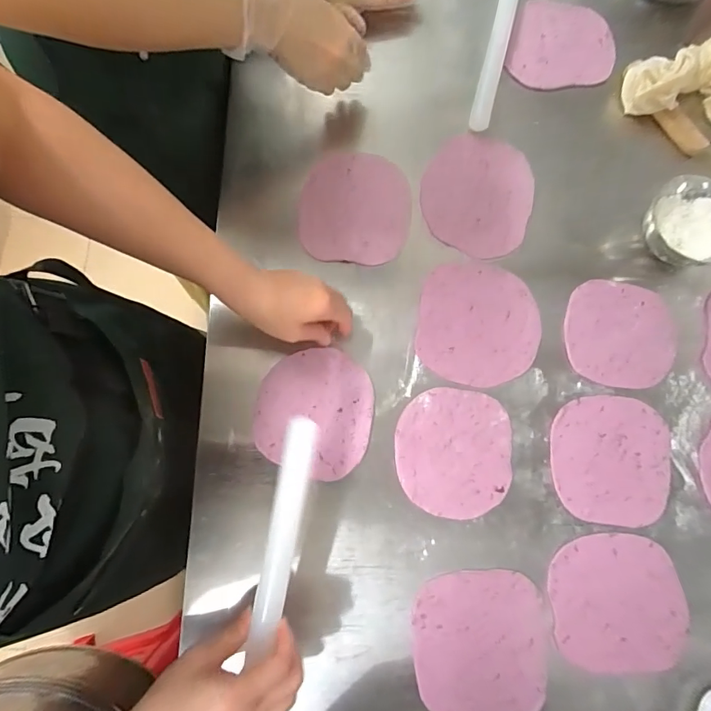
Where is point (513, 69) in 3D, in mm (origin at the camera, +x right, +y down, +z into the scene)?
(211, -383, 585)

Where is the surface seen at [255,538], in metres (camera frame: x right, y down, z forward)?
(-0.106, 0.194, 0.463)

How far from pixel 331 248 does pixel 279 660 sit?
417 millimetres

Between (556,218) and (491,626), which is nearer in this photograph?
(491,626)

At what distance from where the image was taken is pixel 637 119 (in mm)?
583

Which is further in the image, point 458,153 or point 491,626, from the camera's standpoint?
point 458,153

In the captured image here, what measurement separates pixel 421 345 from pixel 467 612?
28.5 cm

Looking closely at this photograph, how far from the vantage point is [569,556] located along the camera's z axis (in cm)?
46.4

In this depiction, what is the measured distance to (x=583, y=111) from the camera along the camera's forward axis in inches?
23.08

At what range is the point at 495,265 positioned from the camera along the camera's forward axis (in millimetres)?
530

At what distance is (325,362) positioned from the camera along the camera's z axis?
0.498 m

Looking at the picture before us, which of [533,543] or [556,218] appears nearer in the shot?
[533,543]

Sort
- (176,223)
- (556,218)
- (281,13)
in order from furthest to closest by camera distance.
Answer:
(556,218) > (281,13) > (176,223)

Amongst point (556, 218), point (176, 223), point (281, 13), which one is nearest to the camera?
point (176, 223)

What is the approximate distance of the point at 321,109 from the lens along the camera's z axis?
0.590 m

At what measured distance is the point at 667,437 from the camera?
0.487m

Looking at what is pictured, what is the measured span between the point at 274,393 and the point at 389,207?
26.3 cm

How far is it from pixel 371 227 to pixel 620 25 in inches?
21.18

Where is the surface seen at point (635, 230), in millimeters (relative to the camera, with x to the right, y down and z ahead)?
(369, -165, 576)

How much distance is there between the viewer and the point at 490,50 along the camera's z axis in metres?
0.571

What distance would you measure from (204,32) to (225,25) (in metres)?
0.022

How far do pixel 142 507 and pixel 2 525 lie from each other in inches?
8.14

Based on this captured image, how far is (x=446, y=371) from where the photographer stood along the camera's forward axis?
50.3cm
